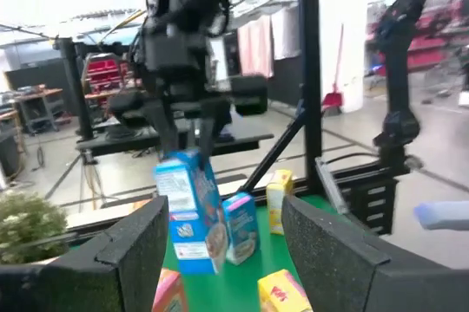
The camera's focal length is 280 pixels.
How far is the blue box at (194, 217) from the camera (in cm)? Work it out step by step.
Actual size ≈ 13.0 cm
Edges: (177, 152), (210, 272)
Apparent size = √((210 - 177)² + (272 - 152)²) = 124 px
Depth = focal length · actual size / apparent size = 280 · 13.0 / 124 = 29.4 cm
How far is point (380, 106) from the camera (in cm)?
447.7
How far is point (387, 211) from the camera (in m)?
0.80
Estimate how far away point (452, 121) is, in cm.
354.1
